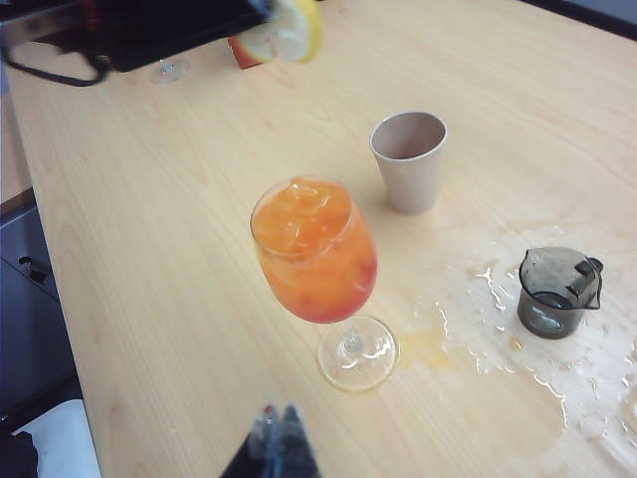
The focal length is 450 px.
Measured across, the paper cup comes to 6.8 centimetres.
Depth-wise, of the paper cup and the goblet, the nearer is the goblet.
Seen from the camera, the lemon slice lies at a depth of 22.9 centimetres.
